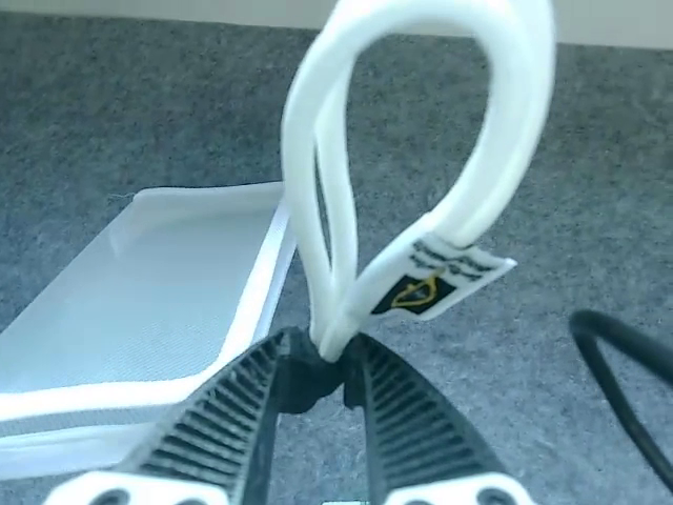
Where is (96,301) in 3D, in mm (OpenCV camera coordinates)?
(-177, 34, 333)

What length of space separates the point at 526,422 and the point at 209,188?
26.5cm

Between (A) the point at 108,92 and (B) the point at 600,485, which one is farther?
(A) the point at 108,92

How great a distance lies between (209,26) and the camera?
1.343 ft

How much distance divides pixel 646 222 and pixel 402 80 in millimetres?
190

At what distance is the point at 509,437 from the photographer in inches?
10.51

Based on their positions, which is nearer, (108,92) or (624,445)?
(624,445)

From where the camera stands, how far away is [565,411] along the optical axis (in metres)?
0.27

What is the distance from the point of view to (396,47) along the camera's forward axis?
0.36m

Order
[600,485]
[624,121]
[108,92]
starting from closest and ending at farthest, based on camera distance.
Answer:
1. [600,485]
2. [624,121]
3. [108,92]

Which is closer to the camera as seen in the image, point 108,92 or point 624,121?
point 624,121

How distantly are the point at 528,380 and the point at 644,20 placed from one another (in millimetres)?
245

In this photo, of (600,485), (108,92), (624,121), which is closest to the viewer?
(600,485)

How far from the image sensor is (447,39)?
0.36 metres

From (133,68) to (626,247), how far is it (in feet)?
1.33

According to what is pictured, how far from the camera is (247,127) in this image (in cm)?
36.9

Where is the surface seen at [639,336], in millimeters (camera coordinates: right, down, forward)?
(164, 47, 269)

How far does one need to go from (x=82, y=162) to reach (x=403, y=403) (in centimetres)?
38.6

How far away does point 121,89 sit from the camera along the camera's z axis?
40.6 cm

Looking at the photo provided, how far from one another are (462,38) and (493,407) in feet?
0.86

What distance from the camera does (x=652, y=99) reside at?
0.31 meters

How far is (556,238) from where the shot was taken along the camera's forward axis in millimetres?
296

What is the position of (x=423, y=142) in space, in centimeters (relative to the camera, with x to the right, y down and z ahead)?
(5.2, -7.7, 33.5)
